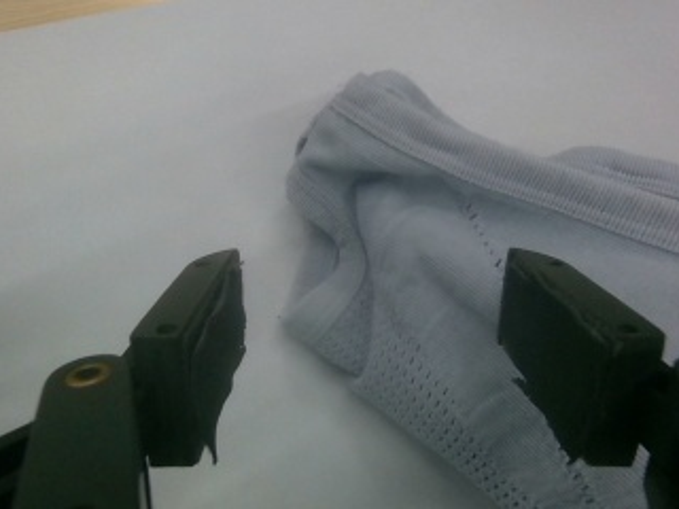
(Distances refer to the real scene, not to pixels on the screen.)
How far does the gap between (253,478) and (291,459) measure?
1.3 centimetres

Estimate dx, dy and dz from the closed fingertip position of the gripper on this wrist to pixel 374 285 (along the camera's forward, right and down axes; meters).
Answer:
(0.047, 0.006, 0.003)

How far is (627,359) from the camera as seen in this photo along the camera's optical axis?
0.067 metres

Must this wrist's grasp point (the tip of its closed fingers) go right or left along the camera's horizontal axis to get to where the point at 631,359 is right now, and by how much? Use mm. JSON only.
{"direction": "right", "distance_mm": 36}

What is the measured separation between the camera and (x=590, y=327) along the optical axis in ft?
0.235

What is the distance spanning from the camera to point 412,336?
0.147 meters

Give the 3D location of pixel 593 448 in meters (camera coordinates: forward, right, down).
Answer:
(0.072, 0.039, 0.030)

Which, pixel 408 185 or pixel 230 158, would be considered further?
pixel 230 158

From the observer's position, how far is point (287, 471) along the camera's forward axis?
14.7 centimetres

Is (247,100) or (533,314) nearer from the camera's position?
(533,314)

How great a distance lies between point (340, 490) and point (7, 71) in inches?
8.63

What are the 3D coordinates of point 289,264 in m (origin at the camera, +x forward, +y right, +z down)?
(0.179, -0.019, 0.004)

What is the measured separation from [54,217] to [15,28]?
107 mm

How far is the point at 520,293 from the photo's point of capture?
0.090m

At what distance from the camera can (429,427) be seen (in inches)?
5.64

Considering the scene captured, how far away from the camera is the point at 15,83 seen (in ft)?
0.636

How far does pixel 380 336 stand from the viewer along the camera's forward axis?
15.4cm

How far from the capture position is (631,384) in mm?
68

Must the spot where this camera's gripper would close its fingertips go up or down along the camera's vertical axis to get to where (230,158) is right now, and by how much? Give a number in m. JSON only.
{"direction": "up", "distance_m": 0.049}

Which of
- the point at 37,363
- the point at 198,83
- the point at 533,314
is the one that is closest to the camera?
the point at 533,314

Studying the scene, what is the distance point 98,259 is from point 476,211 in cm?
13.9

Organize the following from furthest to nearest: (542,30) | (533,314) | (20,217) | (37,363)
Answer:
(542,30) → (20,217) → (37,363) → (533,314)

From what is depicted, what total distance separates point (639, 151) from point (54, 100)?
281 millimetres

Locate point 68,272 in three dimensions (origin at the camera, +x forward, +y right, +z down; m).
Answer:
(0.163, -0.098, 0.006)

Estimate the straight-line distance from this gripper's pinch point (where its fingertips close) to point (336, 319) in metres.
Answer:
0.050

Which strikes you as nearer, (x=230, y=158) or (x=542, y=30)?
(x=230, y=158)

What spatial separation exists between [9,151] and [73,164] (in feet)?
0.083
